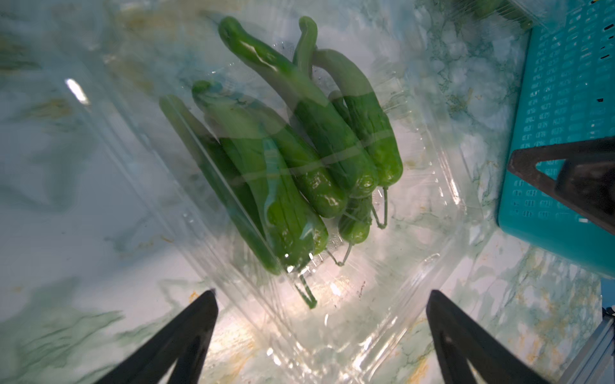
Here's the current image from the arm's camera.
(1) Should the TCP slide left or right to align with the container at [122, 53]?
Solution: Left
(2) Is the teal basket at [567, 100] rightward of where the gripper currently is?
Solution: Yes
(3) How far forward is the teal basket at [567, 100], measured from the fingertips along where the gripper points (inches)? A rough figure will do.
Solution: About 7 in
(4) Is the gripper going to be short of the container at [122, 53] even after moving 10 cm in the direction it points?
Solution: No
